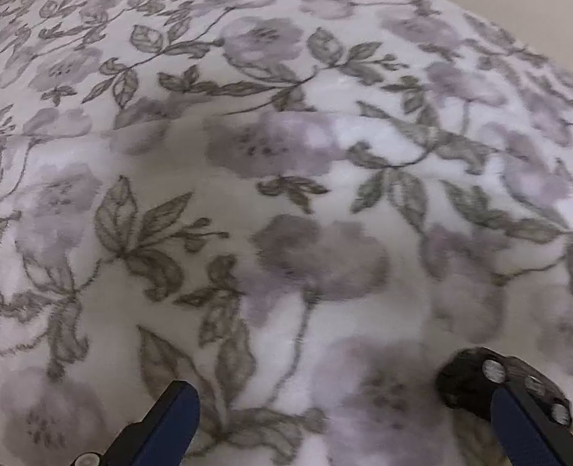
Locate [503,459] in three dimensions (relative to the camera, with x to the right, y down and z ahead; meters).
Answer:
(0.105, 0.110, 0.133)

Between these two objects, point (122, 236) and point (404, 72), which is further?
point (404, 72)

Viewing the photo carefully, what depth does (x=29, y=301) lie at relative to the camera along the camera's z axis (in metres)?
0.164

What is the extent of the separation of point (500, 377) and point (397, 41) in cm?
25.9

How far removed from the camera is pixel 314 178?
0.198 meters

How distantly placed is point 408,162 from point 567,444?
169 millimetres

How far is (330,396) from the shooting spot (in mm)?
150

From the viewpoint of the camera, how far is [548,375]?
151mm

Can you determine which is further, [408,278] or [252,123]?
[252,123]

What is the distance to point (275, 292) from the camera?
6.71 inches

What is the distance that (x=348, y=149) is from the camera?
0.674 ft

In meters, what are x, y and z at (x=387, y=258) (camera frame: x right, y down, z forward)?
(0.051, 0.012, 0.179)

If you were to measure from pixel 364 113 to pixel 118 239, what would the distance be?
0.162 metres

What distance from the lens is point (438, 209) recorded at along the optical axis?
0.626 feet

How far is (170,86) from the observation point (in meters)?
0.232

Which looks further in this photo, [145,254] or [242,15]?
[242,15]

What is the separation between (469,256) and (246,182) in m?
0.126

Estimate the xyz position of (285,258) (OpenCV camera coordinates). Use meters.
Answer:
(-0.001, 0.012, 0.178)

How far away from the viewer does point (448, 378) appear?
14.2cm

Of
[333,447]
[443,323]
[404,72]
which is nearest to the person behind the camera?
[333,447]

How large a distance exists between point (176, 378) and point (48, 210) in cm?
12.8

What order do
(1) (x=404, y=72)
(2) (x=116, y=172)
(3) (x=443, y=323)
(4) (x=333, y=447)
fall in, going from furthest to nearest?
(1) (x=404, y=72) → (2) (x=116, y=172) → (3) (x=443, y=323) → (4) (x=333, y=447)

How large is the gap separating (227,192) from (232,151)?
26mm
